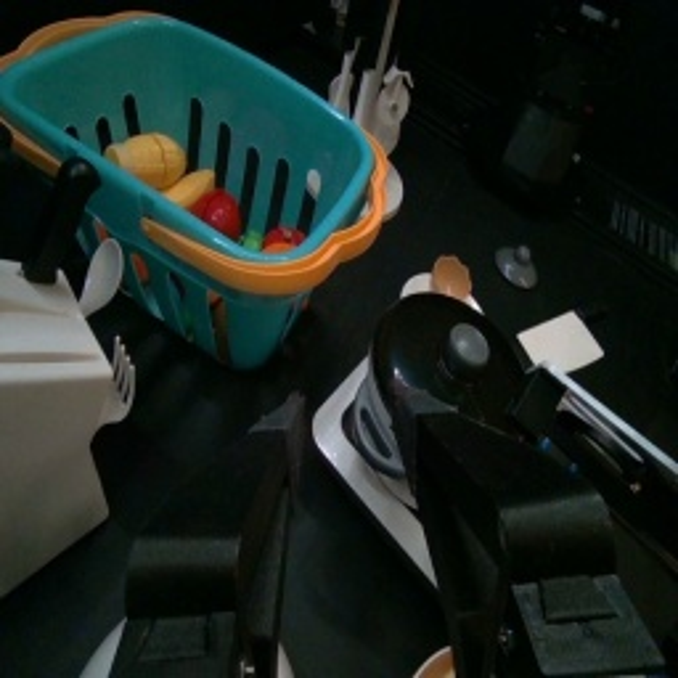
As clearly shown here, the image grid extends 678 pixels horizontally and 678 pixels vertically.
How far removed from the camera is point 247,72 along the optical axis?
0.342 m

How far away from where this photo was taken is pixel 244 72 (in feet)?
1.123
